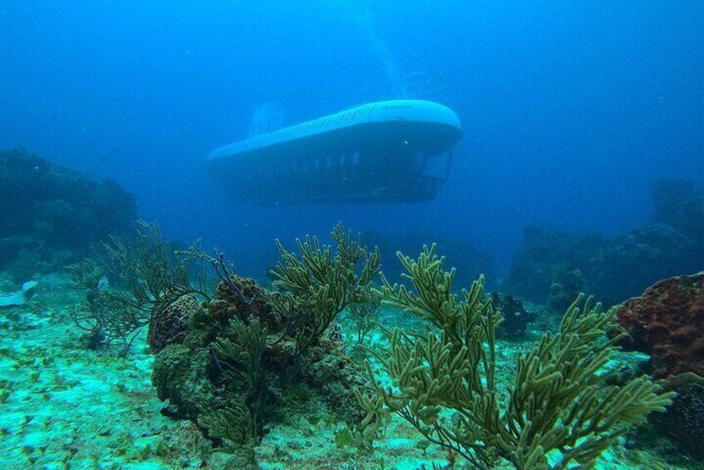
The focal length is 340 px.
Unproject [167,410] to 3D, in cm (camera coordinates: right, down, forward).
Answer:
(-184, 175, 338)

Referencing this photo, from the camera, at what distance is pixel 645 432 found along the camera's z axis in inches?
135

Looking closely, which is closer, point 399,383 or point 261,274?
point 399,383

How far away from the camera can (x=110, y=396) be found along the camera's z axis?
156 inches

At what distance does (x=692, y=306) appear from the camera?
4.02 meters

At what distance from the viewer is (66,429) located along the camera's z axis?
120 inches

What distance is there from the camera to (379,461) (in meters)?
2.70

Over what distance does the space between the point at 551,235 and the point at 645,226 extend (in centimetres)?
481

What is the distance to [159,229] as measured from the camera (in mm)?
7492

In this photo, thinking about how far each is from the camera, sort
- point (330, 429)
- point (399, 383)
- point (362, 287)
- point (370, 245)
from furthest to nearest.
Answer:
point (370, 245)
point (362, 287)
point (330, 429)
point (399, 383)

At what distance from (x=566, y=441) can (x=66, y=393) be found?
4980mm

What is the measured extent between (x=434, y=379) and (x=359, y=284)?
6.61 ft

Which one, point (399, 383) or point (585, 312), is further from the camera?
point (585, 312)

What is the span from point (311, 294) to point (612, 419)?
2.57m

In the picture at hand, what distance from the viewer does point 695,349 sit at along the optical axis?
3.79 m

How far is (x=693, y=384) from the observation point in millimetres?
3223

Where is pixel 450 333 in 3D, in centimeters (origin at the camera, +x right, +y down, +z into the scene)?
(75, 75, 259)

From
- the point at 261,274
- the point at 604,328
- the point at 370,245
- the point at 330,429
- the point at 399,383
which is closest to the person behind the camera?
the point at 399,383

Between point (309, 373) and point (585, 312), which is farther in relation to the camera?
point (309, 373)

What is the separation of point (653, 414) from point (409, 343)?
271 centimetres

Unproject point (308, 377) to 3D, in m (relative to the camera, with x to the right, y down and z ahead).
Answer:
(-0.48, 1.58, 3.76)

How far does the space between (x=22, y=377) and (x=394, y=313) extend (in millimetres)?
9804

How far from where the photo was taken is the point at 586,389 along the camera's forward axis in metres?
2.07
